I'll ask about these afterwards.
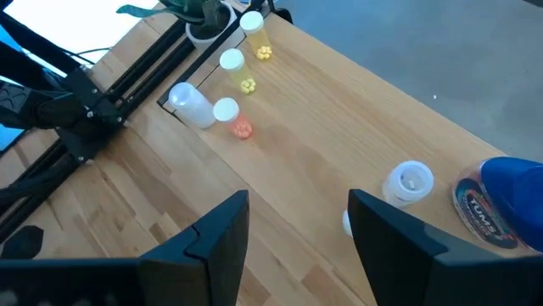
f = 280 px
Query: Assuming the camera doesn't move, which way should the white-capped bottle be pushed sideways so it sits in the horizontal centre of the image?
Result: right
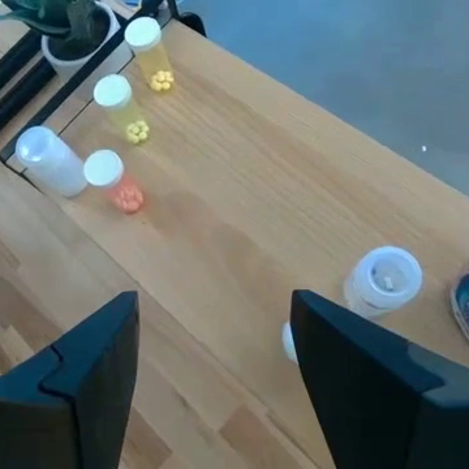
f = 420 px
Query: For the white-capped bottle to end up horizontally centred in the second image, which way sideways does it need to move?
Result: right
